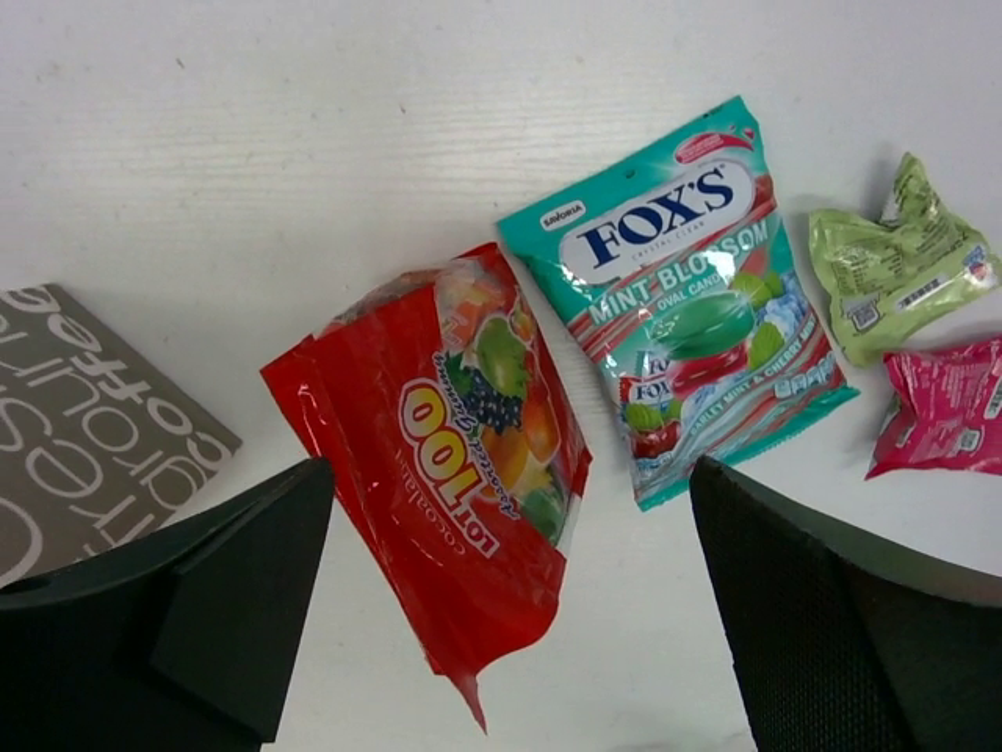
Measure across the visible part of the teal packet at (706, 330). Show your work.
Real size ≈ 17.1 cm
Endpoints: (620, 162), (766, 448)
Size in pixels = √((766 − 620)² + (448 − 162)²) = 321 px
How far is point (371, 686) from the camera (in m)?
0.397
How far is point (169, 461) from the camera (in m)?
0.290
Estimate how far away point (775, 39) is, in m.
0.302
